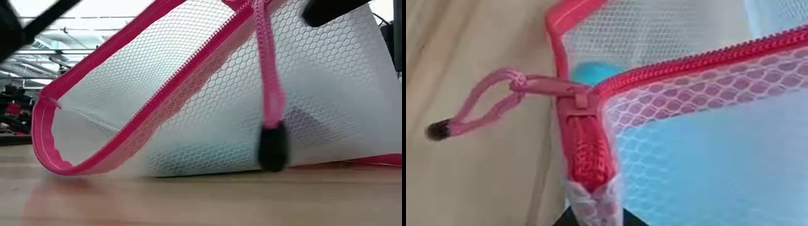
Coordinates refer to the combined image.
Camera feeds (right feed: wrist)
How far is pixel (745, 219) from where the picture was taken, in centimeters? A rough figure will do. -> 12
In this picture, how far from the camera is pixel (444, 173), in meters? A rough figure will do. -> 0.18
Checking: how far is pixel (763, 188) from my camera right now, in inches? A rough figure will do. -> 5
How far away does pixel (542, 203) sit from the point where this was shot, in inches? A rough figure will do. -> 8
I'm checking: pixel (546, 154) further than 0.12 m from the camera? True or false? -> True
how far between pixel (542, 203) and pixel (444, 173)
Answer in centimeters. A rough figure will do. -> 5
